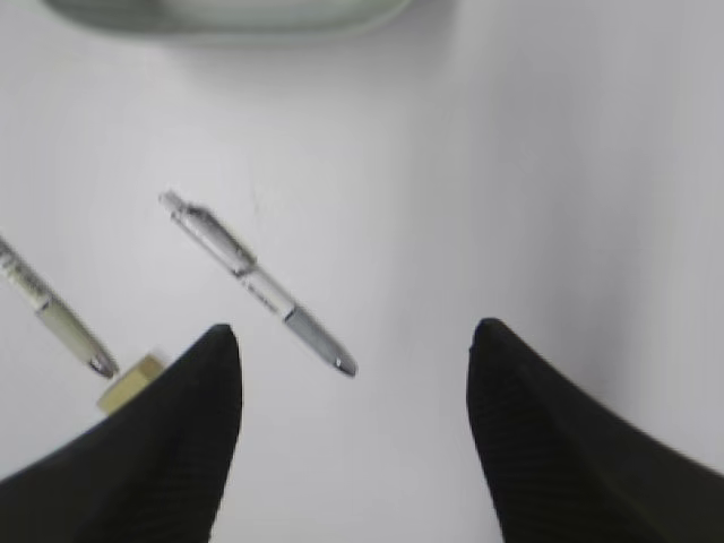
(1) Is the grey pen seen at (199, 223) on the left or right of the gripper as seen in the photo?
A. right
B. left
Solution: B
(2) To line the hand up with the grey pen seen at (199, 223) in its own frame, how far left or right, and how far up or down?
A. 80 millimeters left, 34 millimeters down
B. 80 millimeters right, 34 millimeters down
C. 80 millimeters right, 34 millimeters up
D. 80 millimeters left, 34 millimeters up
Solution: A
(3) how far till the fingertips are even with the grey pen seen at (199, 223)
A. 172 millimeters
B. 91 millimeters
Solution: A
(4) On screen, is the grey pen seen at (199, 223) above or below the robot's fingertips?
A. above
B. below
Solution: A
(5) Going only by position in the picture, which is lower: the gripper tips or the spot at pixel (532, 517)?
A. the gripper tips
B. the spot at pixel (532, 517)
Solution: B
